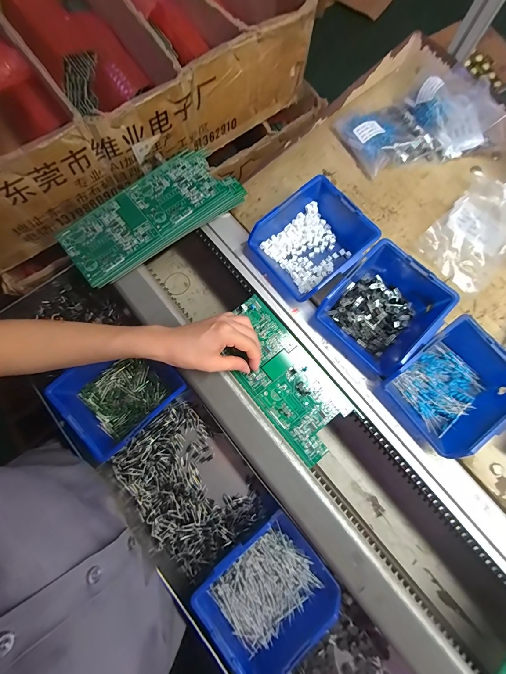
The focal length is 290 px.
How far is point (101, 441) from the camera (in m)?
0.36
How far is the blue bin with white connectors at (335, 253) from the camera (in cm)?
39.4
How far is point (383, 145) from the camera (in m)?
0.43
